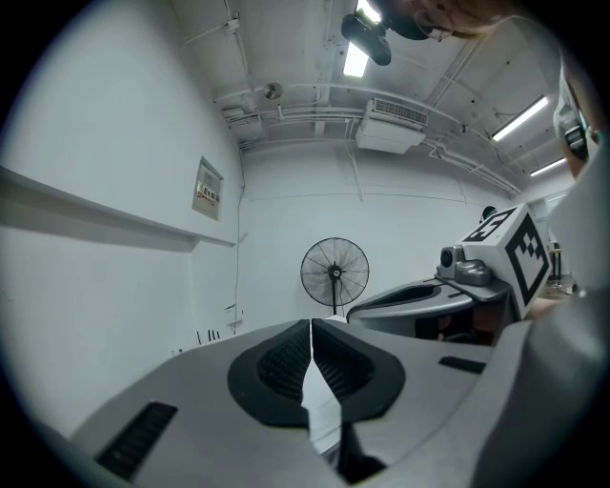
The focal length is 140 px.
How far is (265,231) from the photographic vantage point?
1.892 meters

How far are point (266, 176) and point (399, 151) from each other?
2193mm

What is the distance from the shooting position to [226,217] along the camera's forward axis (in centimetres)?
158.6

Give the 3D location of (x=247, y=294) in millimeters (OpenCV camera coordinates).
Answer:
(-790, 618, 1773)

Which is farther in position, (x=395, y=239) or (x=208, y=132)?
(x=395, y=239)

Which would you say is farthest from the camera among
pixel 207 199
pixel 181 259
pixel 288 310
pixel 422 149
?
pixel 422 149

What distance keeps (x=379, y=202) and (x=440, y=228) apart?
1264mm

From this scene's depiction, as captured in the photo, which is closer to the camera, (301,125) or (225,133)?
(225,133)

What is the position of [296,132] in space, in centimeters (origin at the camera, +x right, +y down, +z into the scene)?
(-16.5, -186.0, 196.4)

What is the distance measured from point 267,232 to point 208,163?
3.543ft

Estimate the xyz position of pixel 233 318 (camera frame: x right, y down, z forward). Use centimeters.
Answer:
(-91.8, 88.7, 156.3)

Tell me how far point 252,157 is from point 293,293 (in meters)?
2.159

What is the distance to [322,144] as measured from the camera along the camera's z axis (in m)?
2.018

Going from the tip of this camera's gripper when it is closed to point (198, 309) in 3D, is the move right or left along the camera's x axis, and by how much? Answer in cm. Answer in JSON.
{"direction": "left", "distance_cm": 100.1}

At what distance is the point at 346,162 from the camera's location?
2.013m

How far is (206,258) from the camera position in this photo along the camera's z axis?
4.145ft

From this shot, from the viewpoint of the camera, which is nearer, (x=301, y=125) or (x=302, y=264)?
(x=302, y=264)

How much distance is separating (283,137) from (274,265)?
1991 mm

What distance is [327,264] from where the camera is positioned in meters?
1.611

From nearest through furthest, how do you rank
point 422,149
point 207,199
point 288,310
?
1. point 207,199
2. point 288,310
3. point 422,149

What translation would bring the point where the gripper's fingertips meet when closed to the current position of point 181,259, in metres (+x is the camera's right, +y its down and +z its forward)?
(-1.097, 0.053, 0.903)

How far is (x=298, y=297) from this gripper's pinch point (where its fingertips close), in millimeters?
1794

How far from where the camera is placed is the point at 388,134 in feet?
5.122

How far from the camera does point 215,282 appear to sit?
4.499ft

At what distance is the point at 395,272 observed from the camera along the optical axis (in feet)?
6.128

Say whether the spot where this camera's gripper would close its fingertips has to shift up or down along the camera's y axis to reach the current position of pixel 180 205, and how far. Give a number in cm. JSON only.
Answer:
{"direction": "up", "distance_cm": 37.7}

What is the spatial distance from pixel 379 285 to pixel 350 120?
2393 mm
